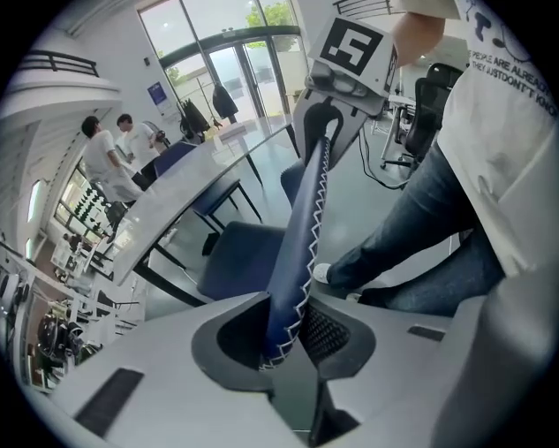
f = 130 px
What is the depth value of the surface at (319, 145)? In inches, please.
It's 6.4 in away.
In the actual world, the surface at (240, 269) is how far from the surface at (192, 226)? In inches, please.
51.3 in
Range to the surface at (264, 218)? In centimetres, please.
Maybe 128.3 cm.
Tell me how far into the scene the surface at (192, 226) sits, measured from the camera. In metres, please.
1.465 m or so.
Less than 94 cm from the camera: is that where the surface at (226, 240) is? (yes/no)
Yes
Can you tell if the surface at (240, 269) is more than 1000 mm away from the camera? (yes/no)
No
